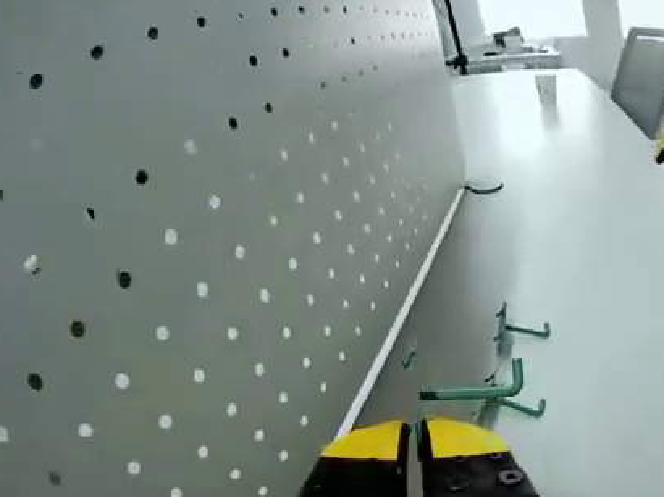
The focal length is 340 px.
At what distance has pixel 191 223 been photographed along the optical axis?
0.13 meters

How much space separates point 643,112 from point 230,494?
45.69 inches

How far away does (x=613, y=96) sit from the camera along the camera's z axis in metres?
0.83

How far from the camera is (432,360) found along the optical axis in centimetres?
24.9

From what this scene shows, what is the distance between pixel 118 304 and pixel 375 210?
7.56 inches

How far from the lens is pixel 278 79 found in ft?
0.54

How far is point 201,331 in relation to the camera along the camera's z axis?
0.443 ft

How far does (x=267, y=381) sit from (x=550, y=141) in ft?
2.11

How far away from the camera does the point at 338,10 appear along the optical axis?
0.20 meters

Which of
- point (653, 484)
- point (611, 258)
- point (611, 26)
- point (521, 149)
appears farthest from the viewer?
point (611, 26)

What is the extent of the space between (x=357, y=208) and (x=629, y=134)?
25.90 inches

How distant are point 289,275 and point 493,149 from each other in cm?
54.9

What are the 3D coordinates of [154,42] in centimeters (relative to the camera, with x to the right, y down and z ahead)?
(-7.6, -8.0, 10.5)

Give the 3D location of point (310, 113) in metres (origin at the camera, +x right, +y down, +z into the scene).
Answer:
(-0.015, -0.078, 0.188)

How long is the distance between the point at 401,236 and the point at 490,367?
0.13m

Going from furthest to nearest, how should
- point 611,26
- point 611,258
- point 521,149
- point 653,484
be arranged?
point 611,26 → point 521,149 → point 611,258 → point 653,484

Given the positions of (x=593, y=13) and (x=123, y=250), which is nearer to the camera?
(x=123, y=250)

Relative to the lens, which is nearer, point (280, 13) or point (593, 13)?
point (280, 13)

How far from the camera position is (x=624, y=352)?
17.5 cm

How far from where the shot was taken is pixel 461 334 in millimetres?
258

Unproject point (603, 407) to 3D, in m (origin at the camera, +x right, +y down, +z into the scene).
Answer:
(0.172, 0.106, 0.153)

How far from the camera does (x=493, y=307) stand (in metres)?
0.27

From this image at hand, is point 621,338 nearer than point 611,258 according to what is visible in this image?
Yes
